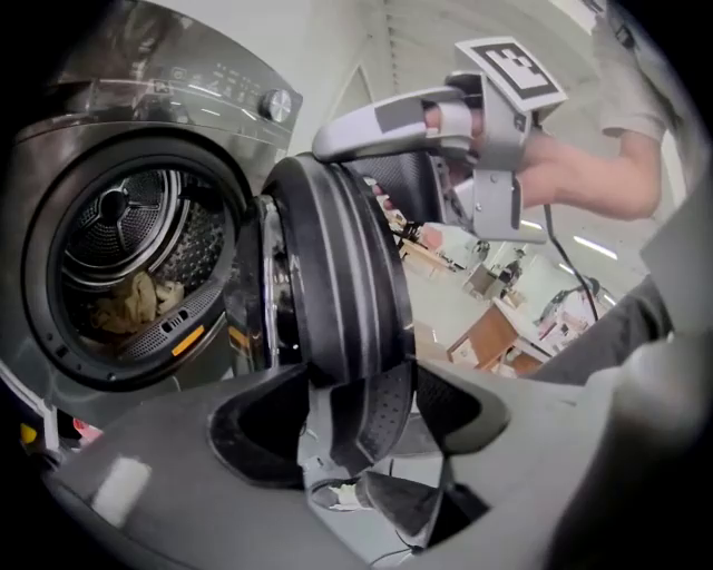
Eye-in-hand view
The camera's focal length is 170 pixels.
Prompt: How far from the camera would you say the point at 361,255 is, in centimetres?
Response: The point at 361,255 has a depth from the camera of 8.6 cm.

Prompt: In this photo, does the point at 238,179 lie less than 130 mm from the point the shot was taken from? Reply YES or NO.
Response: NO

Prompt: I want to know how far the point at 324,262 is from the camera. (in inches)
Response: In this image, the depth of the point at 324,262 is roughly 3.2 in.

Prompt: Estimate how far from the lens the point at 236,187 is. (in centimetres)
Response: In camera coordinates, the point at 236,187 has a depth of 25.6 cm.

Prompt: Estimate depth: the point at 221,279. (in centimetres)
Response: From the viewpoint of this photo, the point at 221,279 is 39.2 cm away.

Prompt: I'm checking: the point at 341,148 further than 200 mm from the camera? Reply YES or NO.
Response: NO

